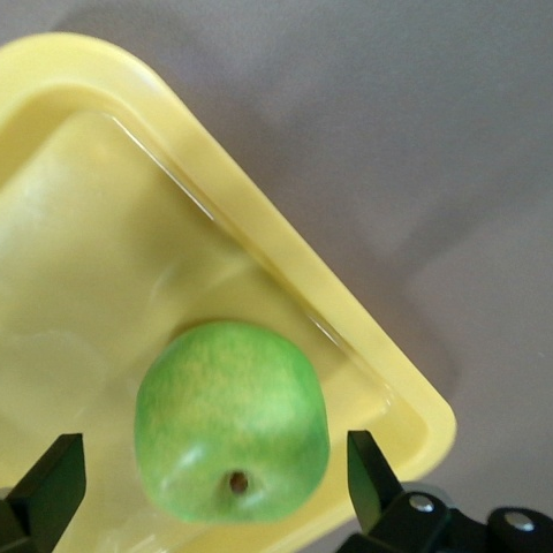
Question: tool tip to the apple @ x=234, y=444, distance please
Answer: 1.1 cm away.

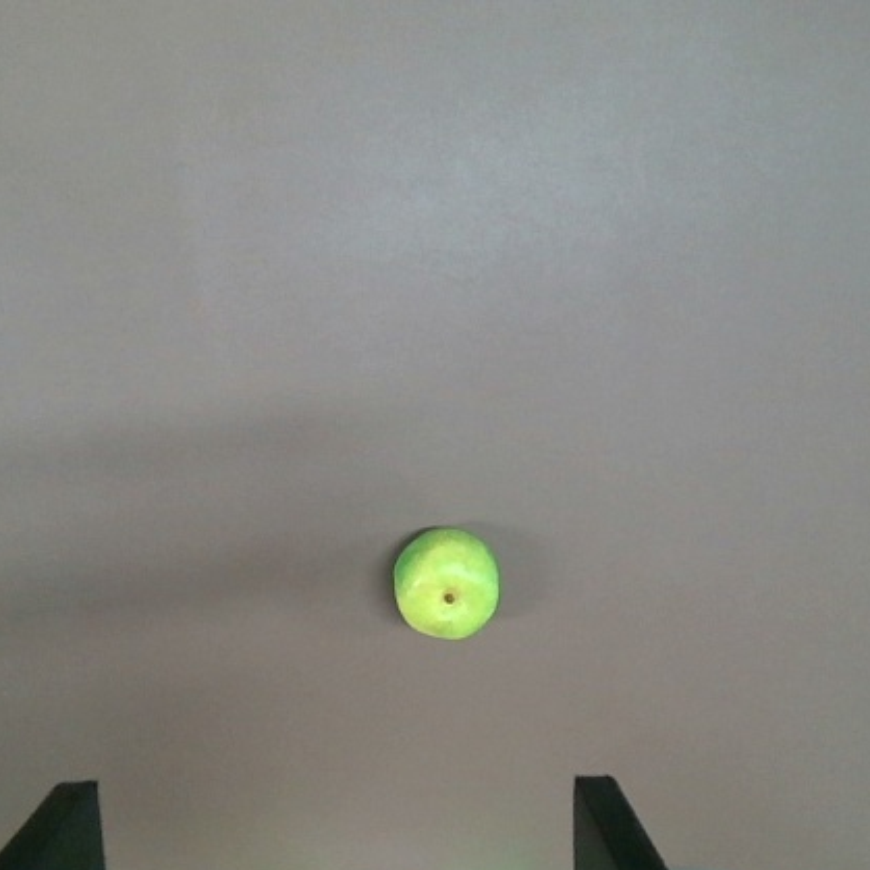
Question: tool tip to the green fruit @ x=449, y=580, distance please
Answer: 42.5 cm away.

